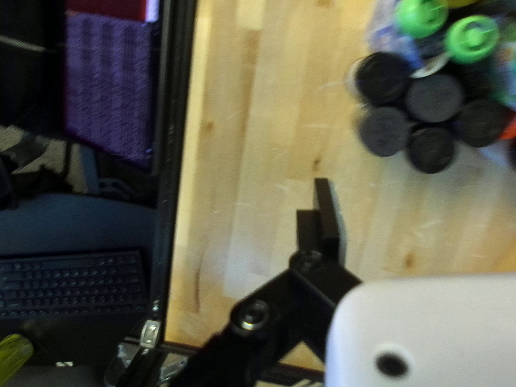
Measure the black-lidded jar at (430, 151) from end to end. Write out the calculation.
Actual size ~ 4.3 cm
Edge pixels: (428, 173), (433, 124)
Apparent size = sqrt((433 - 428)**2 + (173 - 124)**2) = 49 px
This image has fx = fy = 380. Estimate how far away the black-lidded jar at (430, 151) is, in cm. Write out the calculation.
Depth = focal length * actual size / apparent size = 380 * 4.3 / 49 = 33.3 cm
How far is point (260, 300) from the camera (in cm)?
10.8
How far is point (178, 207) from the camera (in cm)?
48.4
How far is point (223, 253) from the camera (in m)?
0.50
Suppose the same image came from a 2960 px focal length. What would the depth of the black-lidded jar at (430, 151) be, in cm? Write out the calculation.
Depth = focal length * actual size / apparent size = 2960 * 4.3 / 49 = 259.8 cm
